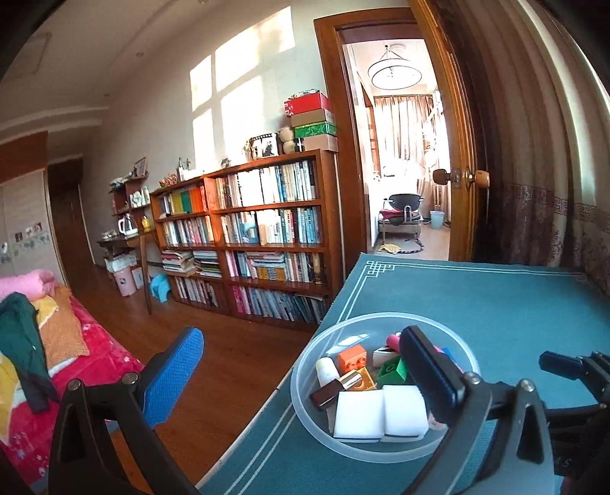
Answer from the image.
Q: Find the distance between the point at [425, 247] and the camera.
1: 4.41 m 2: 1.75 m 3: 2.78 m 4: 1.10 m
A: 3
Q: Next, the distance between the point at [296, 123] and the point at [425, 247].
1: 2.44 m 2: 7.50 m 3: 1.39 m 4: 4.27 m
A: 1
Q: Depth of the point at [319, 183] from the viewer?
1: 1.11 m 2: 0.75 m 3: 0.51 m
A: 1
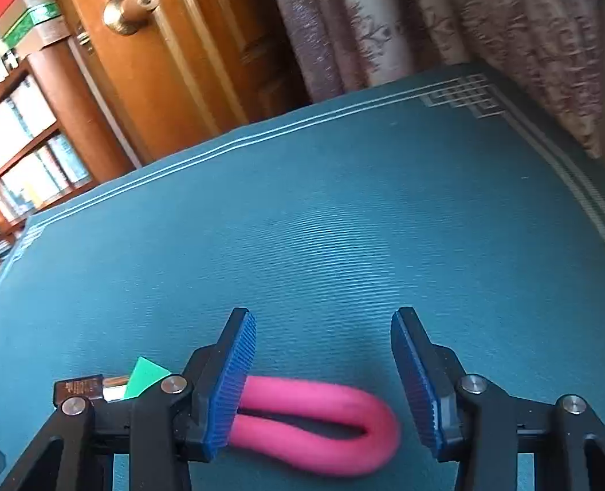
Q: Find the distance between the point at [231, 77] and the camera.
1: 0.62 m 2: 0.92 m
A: 1
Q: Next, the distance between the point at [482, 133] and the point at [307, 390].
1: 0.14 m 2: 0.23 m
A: 2
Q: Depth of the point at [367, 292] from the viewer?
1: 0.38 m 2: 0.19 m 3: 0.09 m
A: 2
